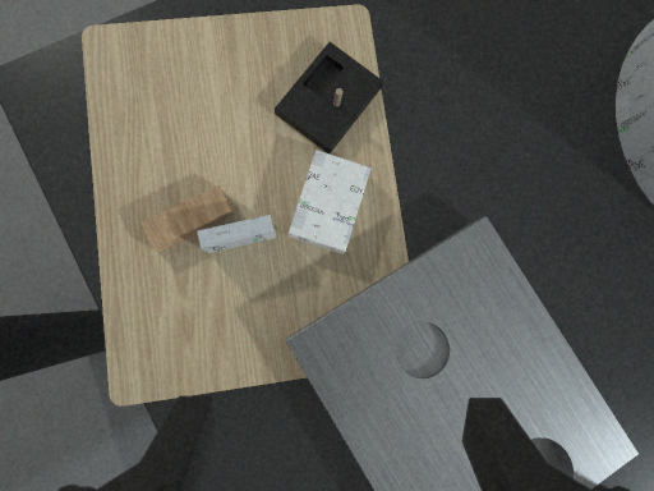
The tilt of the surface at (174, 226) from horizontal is 0°.
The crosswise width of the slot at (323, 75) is 0.02 m.
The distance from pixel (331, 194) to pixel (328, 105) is 0.08 m.
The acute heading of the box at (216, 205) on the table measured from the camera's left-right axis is 28°.
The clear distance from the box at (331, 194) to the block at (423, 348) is 0.03 m.
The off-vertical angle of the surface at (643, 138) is 1°.
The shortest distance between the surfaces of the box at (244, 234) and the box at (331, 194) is 0.01 m.
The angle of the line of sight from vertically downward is 8°.
